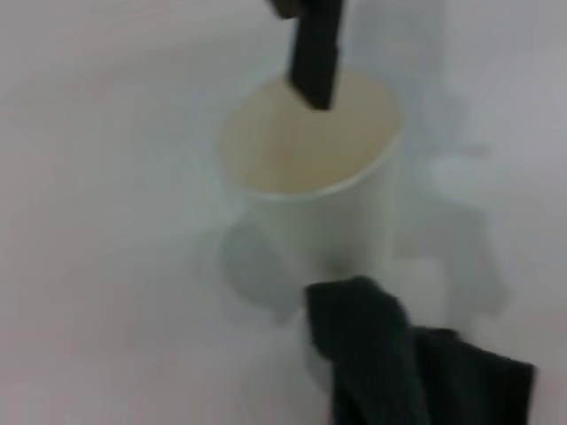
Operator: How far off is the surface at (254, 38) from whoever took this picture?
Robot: Around 39.3 centimetres.
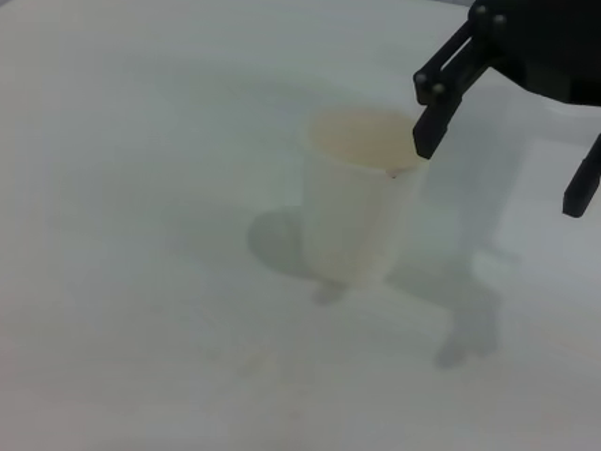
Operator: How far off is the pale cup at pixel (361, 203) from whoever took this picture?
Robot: Around 41.6 centimetres.
